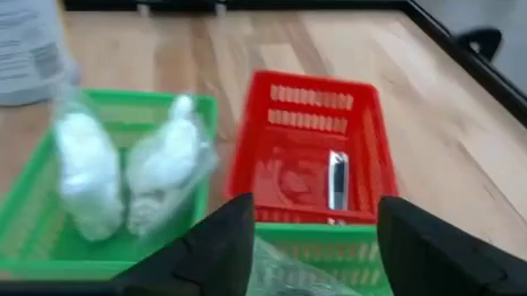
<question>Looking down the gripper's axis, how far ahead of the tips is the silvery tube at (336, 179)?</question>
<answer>approx. 18.6 cm</answer>
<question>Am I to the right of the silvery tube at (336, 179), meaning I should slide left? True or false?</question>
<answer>false</answer>
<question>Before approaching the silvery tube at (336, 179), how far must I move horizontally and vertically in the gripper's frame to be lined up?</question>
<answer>right by 3.7 cm, then down by 8.2 cm</answer>
